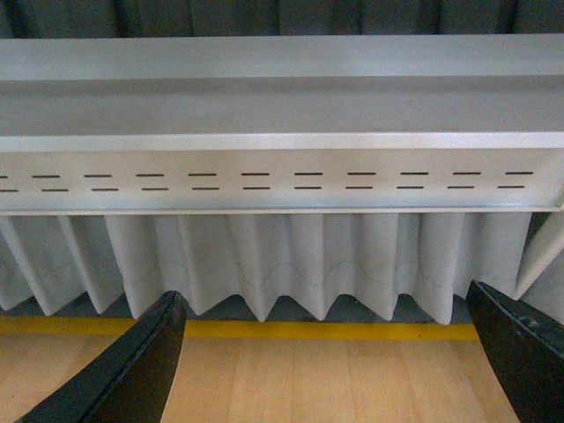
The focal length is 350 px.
The pleated white curtain at (291, 261) sits 72.7 centimetres from the camera.
In this photo, of the spot at pixel (401, 130) and the spot at pixel (377, 209), the more distant one is the spot at pixel (377, 209).
A string stretched from the spot at pixel (322, 284) to the pleated white curtain at (291, 261) would measure 8.0 centimetres.
The spot at pixel (387, 381) lies at roughly 71.4 centimetres from the camera.
Seen from the camera, the spot at pixel (365, 338) lies at a depth of 81.3 centimetres.
In the real scene, the spot at pixel (427, 219) and the spot at pixel (365, 338) are separated by 33.1 centimetres, point to point.
